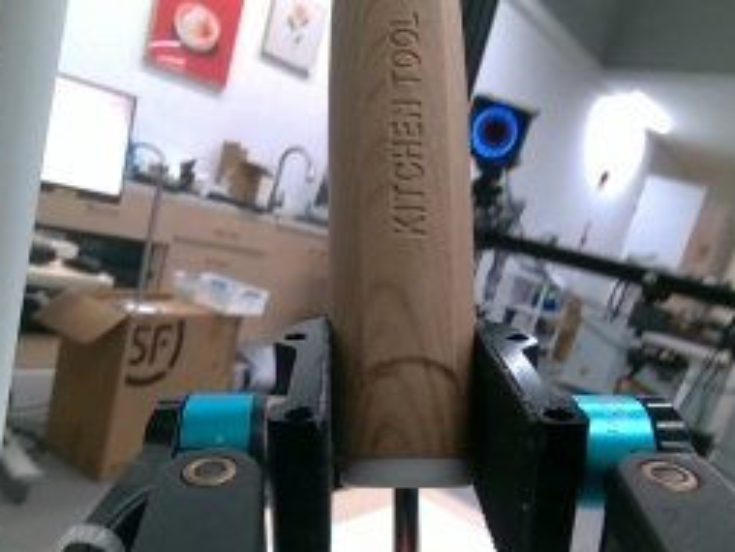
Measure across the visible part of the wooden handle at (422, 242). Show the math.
Real size ≈ 2.1 cm
Edges: (334, 244), (473, 242)
Size in pixels = sqrt((473 - 334)^2 + (244 - 242)^2) = 139 px
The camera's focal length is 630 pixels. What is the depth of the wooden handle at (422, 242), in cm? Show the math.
Distance from the camera = focal length * real size / size in pixels = 630 * 2.1 / 139 = 9.5 cm
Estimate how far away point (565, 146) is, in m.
5.857
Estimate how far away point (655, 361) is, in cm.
532.1
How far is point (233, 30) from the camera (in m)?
3.402
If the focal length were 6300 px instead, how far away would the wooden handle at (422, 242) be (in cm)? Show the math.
Distance from the camera = focal length * real size / size in pixels = 6300 * 2.1 / 139 = 95.2 cm
